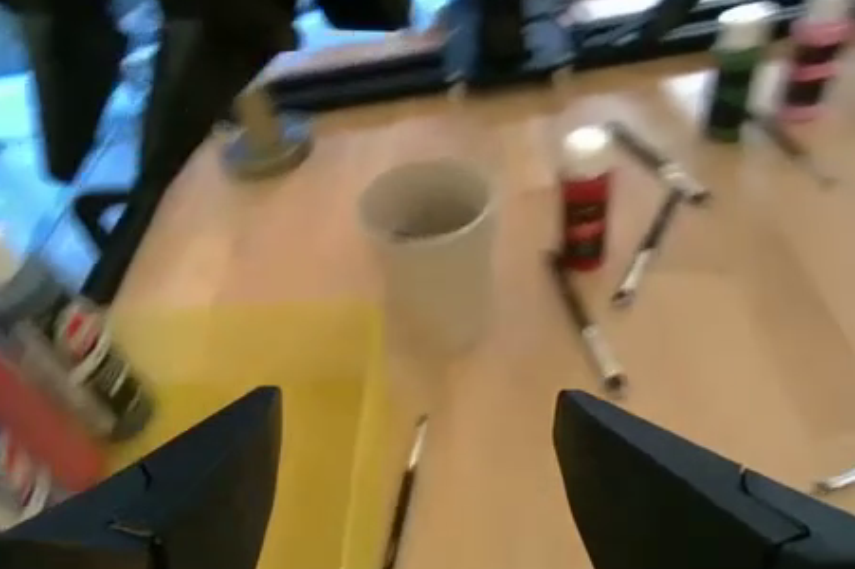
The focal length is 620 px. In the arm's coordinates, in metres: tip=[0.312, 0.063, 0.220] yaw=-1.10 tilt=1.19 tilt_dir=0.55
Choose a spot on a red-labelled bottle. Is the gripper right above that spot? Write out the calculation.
Red-labelled bottle: pixel (582, 188)
Spot straight below the gripper: below the picture
Offset right in the picture: about 0.103 m
Offset up in the picture: about 0.271 m
Picture right, in the arm's axes = (cos(yaw), sin(yaw)) = (cos(-1.10), sin(-1.10)) = (0.454, -0.891)
Picture up, in the arm's axes = (-sin(yaw), cos(yaw)) = (0.891, 0.454)
Move = offset right * picture right + offset up * picture up = 0.103 * (0.454, -0.891) + 0.271 * (0.891, 0.454) = (0.288, 0.031) m
Goal = tip + move = (0.312, 0.063) + (0.288, 0.031) = (0.600, 0.094) m
Distance to move = sqrt(0.288^2 + 0.031^2) = 0.290 m
Lined up (within 0.02 m)? 0.290 >= 0.02, so no
